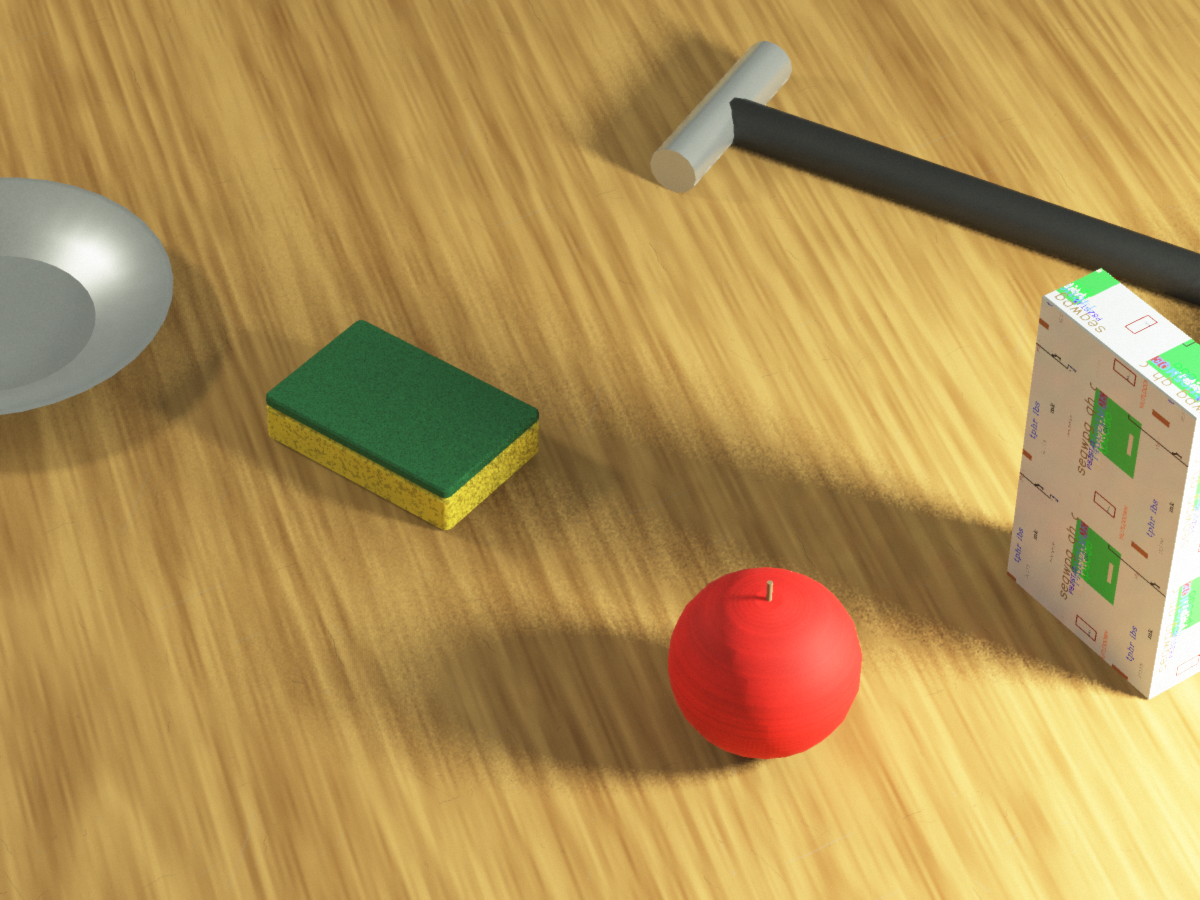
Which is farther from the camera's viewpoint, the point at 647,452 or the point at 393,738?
the point at 647,452

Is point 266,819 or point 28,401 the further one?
point 28,401

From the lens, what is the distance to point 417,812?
1505 millimetres

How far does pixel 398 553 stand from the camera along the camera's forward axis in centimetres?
162.3

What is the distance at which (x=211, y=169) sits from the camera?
6.017 feet

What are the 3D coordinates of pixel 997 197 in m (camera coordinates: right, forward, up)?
(0.203, 1.785, 0.129)

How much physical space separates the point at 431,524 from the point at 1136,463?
341 millimetres

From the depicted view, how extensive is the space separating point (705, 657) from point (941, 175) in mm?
406

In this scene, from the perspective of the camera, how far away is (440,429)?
5.400ft

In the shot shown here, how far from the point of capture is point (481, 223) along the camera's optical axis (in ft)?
5.917

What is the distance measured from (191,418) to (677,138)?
1.004ft

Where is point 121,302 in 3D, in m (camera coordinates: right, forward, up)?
(-0.238, 1.738, 0.073)

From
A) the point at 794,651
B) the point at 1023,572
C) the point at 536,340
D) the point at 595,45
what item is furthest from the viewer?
the point at 595,45

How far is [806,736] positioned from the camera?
58.89 inches

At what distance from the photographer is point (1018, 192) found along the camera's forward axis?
1790 millimetres

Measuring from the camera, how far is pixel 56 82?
1888 mm

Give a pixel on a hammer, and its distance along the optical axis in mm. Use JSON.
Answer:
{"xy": [905, 179], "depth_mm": 1801}

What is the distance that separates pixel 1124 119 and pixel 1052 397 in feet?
1.279
